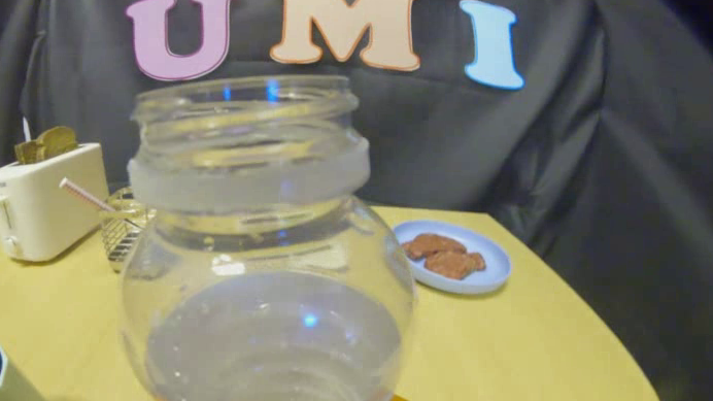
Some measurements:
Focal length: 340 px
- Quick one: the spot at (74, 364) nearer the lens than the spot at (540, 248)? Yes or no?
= yes
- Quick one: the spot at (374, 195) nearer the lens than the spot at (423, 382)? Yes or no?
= no
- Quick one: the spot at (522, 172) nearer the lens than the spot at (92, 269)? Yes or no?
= no
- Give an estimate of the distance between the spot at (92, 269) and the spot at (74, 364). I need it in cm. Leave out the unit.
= 20.2
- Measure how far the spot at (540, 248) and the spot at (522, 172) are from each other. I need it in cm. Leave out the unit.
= 24.1
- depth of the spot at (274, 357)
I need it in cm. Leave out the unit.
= 5.5
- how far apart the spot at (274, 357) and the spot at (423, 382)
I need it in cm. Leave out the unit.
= 26.8
